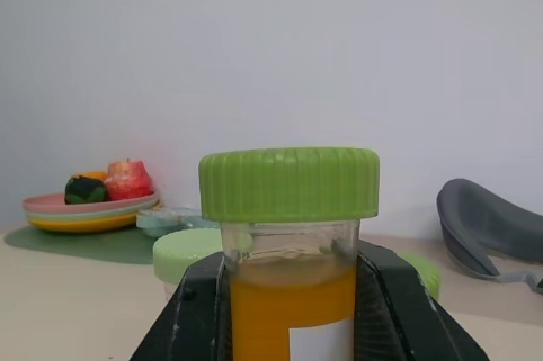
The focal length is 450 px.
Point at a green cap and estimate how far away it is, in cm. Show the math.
Location: (268, 184)
Endpoints: (199, 184), (377, 184)
Span in pixels = 377 - 199 = 178 px
True span ≈ 3.1 cm
Depth = focal length * true span / span in pixels = 450 * 3.1 / 178 = 7.8 cm
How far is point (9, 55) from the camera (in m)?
0.817
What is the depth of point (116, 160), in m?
0.775
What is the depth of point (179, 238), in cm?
16.6
